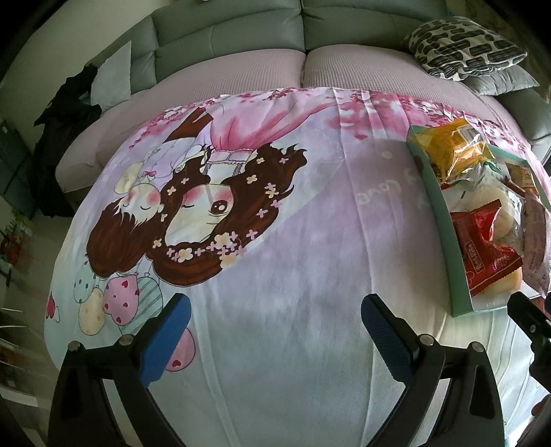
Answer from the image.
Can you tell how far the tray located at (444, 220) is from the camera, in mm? Roughly 146 mm.
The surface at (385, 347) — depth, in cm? 7.7 cm or so.
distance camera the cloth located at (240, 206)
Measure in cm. Approximately 21.0 cm.
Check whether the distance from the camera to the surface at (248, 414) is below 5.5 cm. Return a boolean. false
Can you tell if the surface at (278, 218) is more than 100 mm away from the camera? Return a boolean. true
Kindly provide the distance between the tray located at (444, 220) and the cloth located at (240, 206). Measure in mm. Close to 199 mm.
